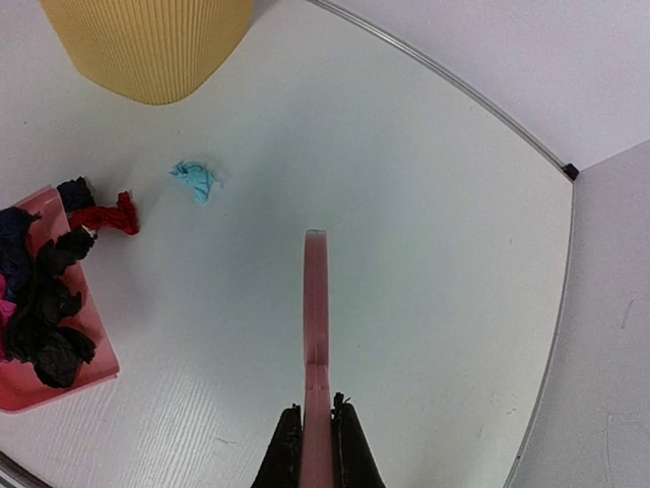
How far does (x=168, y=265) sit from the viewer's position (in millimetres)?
314

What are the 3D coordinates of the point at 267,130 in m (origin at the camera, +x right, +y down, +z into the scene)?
(-0.056, -0.127, 0.374)

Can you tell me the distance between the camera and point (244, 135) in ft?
1.198

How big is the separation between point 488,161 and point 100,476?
2.037ft

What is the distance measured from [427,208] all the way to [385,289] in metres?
0.116

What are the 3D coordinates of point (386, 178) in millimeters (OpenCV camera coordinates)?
(81, -78, 402)

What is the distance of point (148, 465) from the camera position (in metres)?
0.264

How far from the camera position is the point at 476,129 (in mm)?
469

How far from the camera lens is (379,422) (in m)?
0.335

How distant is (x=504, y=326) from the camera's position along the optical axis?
406 millimetres

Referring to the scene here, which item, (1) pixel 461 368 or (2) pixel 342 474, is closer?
(2) pixel 342 474

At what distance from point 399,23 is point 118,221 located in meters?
0.477

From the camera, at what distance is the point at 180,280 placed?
31.5 centimetres

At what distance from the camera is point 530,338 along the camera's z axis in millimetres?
416

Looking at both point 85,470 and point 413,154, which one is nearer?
point 85,470

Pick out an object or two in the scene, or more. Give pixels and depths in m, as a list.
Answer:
- pink brush [316,325]: 0.128 m
- yellow bin [147,42]: 0.244 m
- red scrap [107,216]: 0.293 m

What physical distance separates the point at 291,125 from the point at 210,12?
15.9 cm

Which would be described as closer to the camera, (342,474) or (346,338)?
(342,474)
